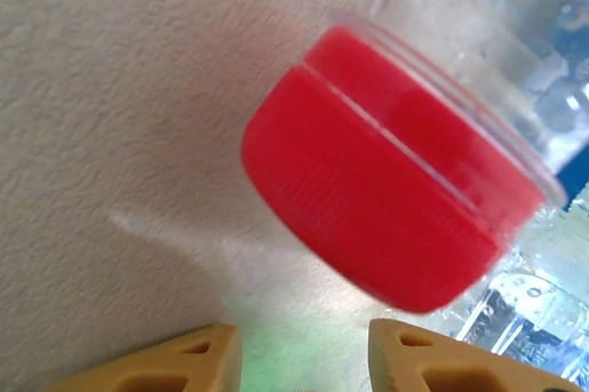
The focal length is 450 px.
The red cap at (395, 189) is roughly 0.02m across.
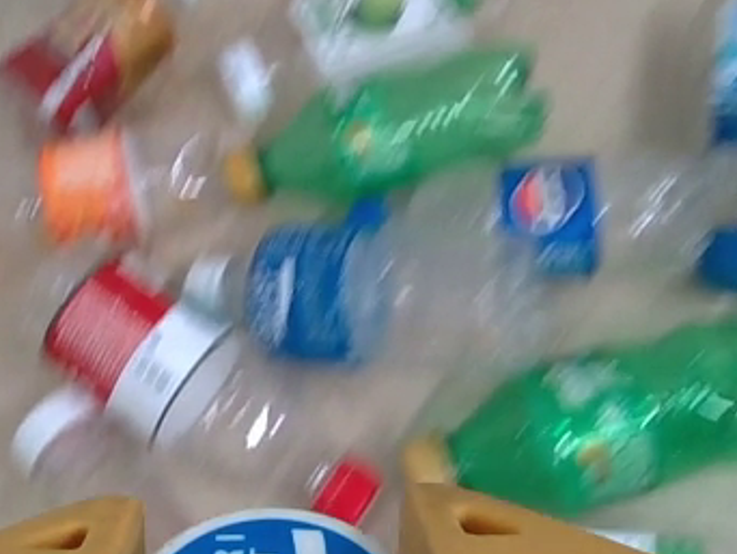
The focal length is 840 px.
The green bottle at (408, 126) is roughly 0.05m across.
